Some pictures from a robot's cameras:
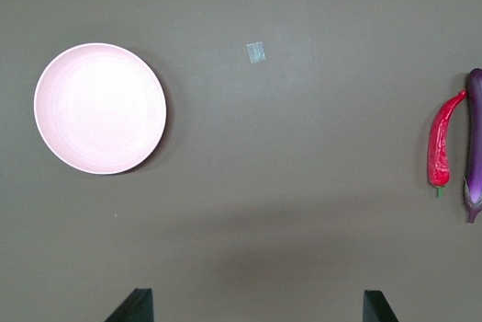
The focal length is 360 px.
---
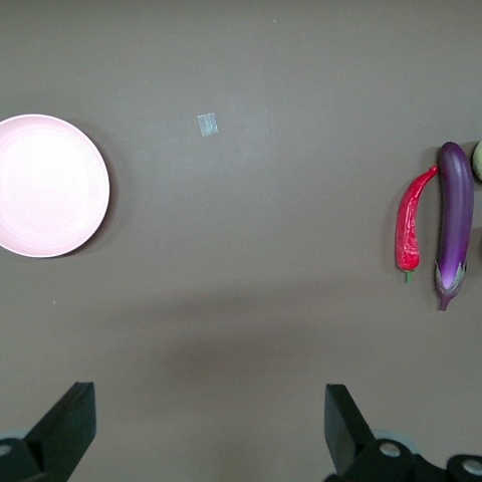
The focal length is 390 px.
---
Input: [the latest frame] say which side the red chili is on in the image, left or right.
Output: right
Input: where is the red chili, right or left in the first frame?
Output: right
